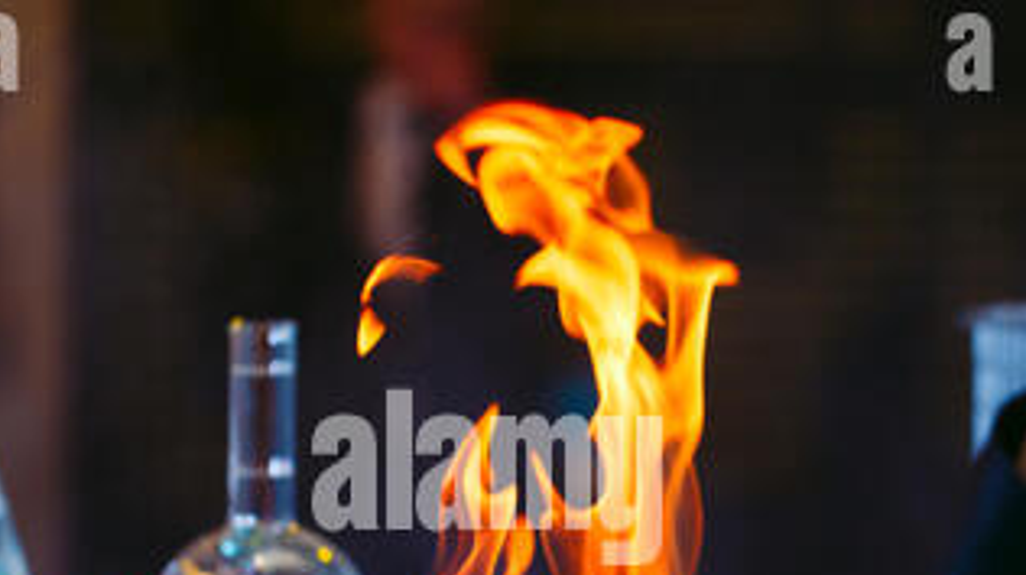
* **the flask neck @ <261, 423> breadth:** 0.03 metres
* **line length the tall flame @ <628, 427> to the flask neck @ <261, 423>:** 0.23 metres
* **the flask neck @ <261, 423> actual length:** 0.11 metres
